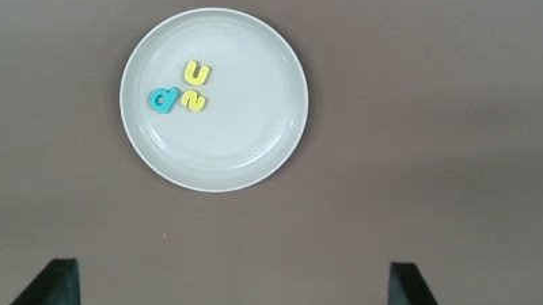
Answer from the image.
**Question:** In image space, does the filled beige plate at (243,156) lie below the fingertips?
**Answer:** no

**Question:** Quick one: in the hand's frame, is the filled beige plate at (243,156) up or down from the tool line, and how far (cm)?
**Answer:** down: 6.9

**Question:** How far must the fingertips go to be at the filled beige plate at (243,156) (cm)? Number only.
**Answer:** 41.9

